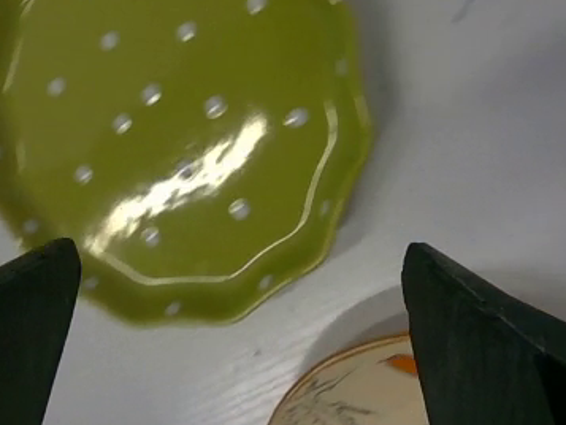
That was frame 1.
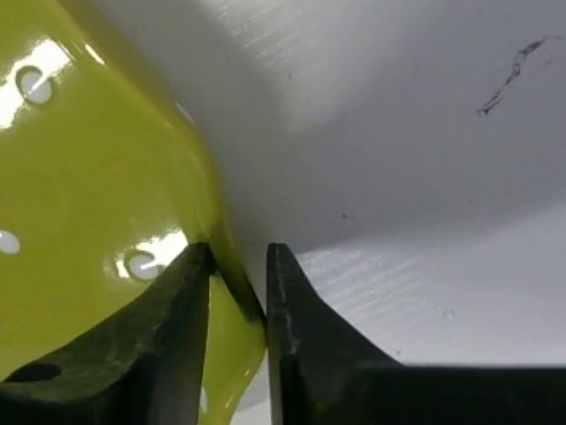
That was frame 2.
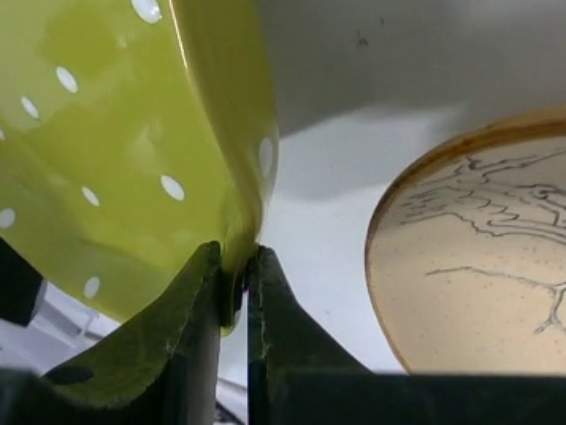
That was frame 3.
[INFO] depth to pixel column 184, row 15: 3.9 inches
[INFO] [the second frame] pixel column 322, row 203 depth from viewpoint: 5.6 inches
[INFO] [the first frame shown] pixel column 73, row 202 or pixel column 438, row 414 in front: pixel column 438, row 414
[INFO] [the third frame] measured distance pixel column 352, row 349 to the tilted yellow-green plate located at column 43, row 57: 7.4 inches
